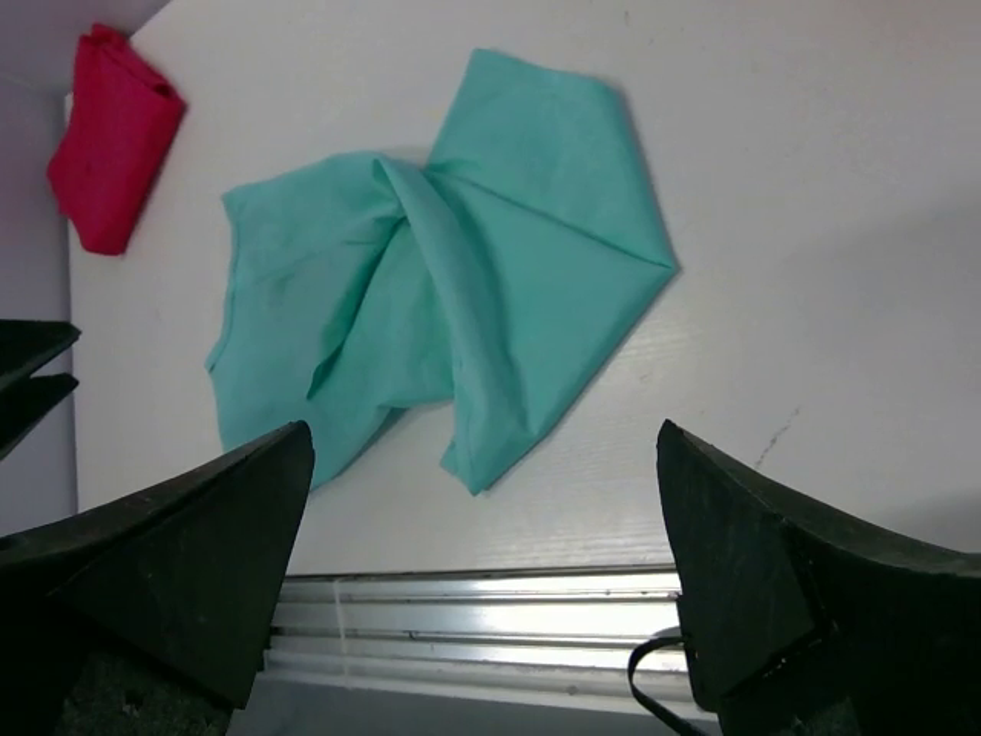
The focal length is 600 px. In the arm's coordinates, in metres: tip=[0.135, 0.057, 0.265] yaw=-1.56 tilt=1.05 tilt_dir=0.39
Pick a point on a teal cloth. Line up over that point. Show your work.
Teal cloth: pixel (479, 279)
Spot straight below the gripper: (730, 417)
Error right in the picture ≈ -0.179 m
Error up in the picture ≈ 0.102 m
Picture right, in the arm's axes = (cos(yaw), sin(yaw)) = (cos(-1.56), sin(-1.56)) = (0.011, -1.000)
Picture up, in the arm's axes = (-sin(yaw), cos(yaw)) = (1.000, 0.011)
Move = error right * picture right + error up * picture up = -0.179 * (0.011, -1.000) + 0.102 * (1.000, 0.011) = (0.100, 0.180) m
New position = tip + move = (0.135, 0.057) + (0.100, 0.180) = (0.235, 0.237) m
Distance to move = sqrt(0.100^2 + 0.180^2) = 0.206 m
Lined up already (within 0.02 m)? 0.206 >= 0.02, so no
